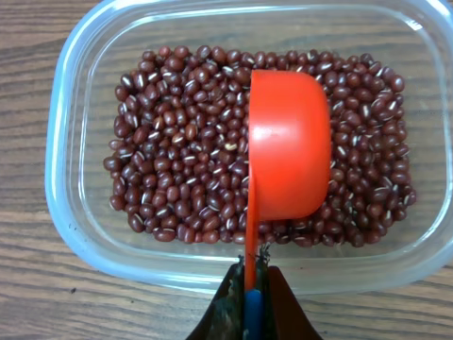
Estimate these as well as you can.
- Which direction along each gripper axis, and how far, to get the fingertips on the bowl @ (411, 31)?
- It's 8.7 centimetres to the right, 7.0 centimetres up and 12.7 centimetres forward in the gripper's frame.
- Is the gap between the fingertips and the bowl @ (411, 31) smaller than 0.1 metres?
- No
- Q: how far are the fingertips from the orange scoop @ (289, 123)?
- The orange scoop @ (289, 123) is 5.0 centimetres away.
